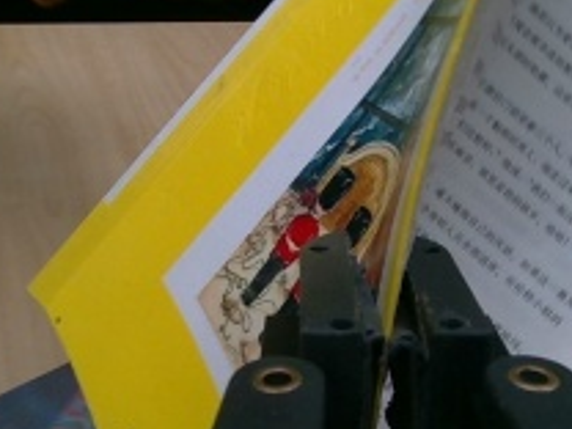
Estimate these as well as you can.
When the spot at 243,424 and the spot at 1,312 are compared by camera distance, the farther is the spot at 1,312.
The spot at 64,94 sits 442 millimetres from the camera.
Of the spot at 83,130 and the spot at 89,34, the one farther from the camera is the spot at 89,34.
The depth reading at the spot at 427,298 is 82 millimetres.
